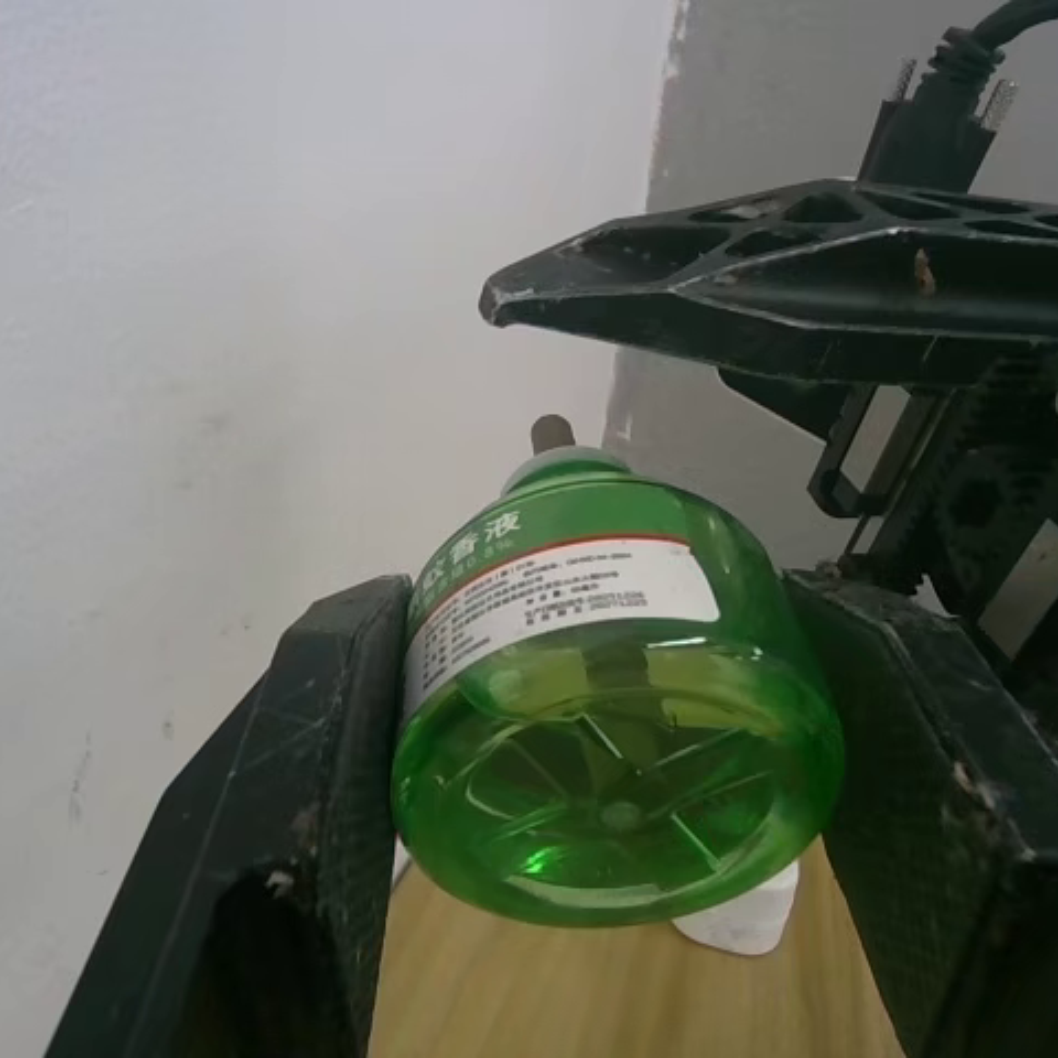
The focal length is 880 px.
Before I pick it up, is the liquid bottle wider than 3 inches? Yes or no?
No
How far back from the lens is the liquid bottle? Answer in inches. Number only.
2.7
